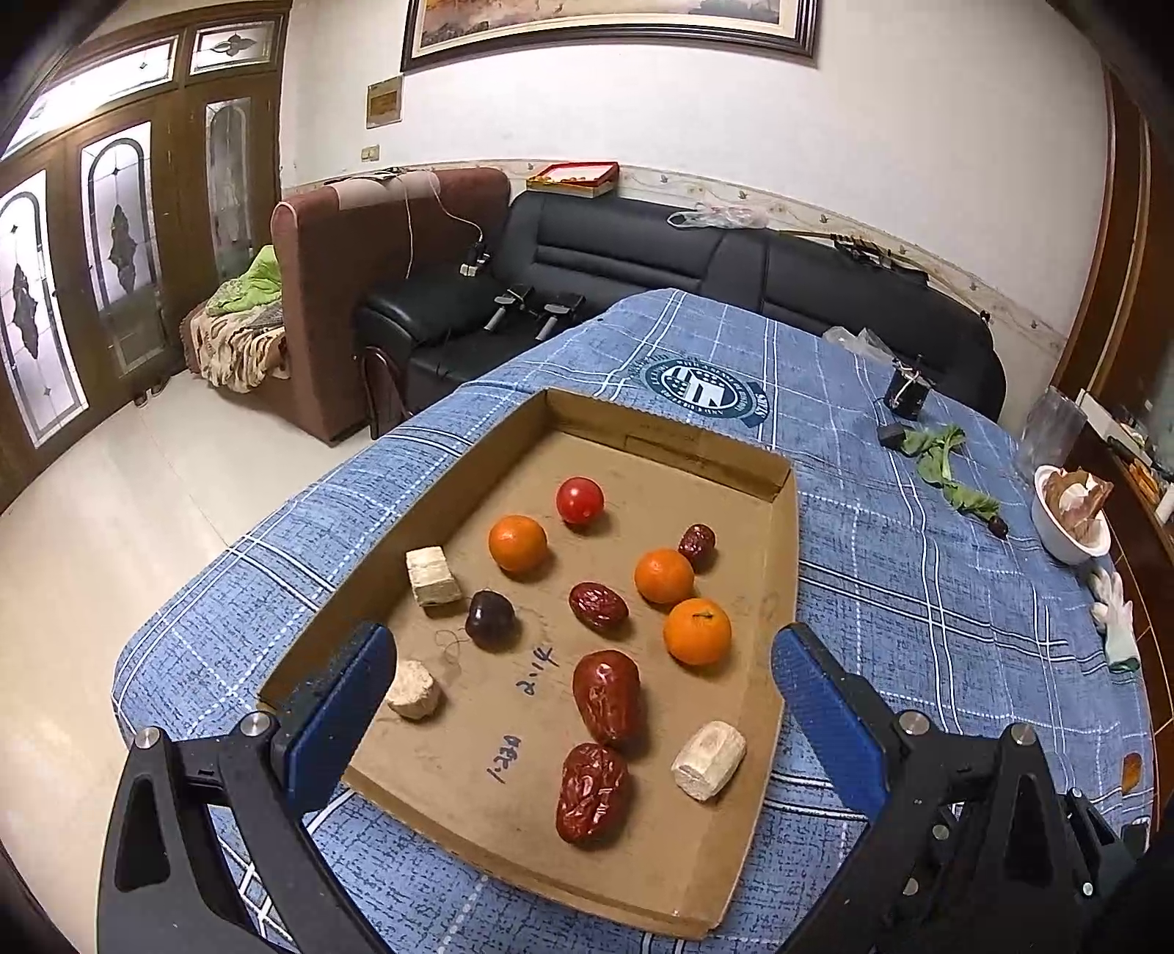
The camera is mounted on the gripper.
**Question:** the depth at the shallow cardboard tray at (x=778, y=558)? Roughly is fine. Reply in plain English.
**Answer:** The shallow cardboard tray at (x=778, y=558) sits 27 cm from the camera.

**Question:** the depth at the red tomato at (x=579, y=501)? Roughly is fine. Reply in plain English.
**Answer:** The red tomato at (x=579, y=501) sits 27 cm from the camera.

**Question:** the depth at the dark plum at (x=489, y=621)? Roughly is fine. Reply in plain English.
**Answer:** The dark plum at (x=489, y=621) sits 21 cm from the camera.

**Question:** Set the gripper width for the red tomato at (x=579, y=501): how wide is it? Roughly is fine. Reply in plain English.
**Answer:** Measured across, the red tomato at (x=579, y=501) comes to 3 cm.

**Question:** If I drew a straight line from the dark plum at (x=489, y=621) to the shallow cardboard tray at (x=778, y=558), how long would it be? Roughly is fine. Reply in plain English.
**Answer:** The segment joining the dark plum at (x=489, y=621) and the shallow cardboard tray at (x=778, y=558) has a length of 18 cm.

